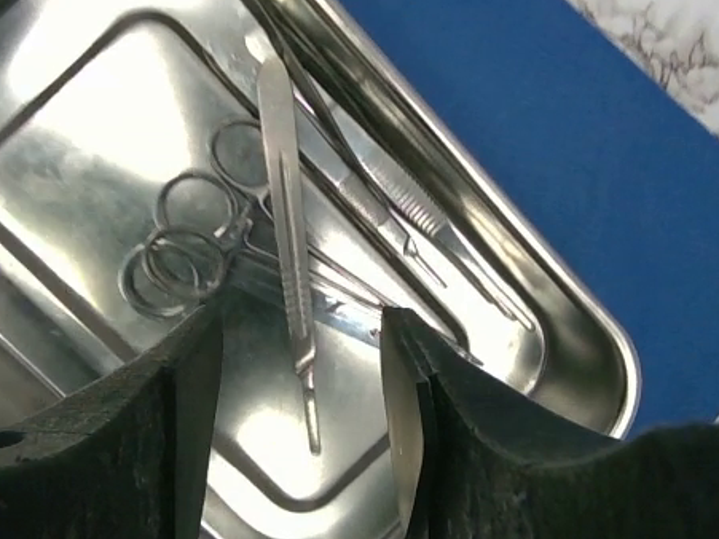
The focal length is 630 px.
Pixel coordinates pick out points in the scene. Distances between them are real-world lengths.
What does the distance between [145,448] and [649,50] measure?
234 millimetres

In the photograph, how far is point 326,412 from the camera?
232mm

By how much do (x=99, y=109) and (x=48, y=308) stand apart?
0.070 meters

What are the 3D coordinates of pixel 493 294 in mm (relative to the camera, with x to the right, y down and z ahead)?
(49, 9, 233)

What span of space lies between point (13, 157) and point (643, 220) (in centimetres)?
22.5

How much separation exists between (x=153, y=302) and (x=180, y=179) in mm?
43

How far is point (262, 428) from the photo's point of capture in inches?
9.00

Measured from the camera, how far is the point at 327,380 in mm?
230

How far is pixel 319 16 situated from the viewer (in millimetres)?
172

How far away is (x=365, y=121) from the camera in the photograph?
210 mm

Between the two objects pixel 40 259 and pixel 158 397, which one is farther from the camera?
pixel 40 259

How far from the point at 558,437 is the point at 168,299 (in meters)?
0.167

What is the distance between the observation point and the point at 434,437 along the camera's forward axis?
0.085m

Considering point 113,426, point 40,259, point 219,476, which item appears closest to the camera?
point 113,426

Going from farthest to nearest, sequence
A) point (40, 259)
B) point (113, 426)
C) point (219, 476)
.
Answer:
point (219, 476) → point (40, 259) → point (113, 426)

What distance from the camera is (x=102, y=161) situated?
0.205m

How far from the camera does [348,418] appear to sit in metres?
0.234

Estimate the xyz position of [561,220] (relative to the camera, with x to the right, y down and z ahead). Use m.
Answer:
(0.074, -0.018, 0.234)

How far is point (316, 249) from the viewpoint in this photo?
221mm

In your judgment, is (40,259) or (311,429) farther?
(311,429)

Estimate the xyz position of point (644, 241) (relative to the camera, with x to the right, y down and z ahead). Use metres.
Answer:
(0.107, -0.011, 0.240)

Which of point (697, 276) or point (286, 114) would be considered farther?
point (697, 276)

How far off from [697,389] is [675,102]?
111 millimetres
